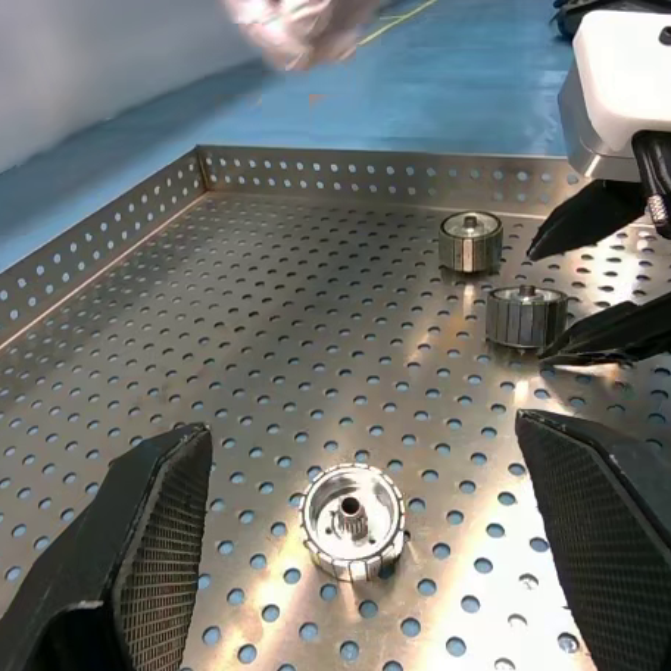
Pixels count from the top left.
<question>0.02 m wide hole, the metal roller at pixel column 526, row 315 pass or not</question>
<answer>No</answer>
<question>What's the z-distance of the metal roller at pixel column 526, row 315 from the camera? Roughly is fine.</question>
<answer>The camera is 10 in from the metal roller at pixel column 526, row 315.</answer>
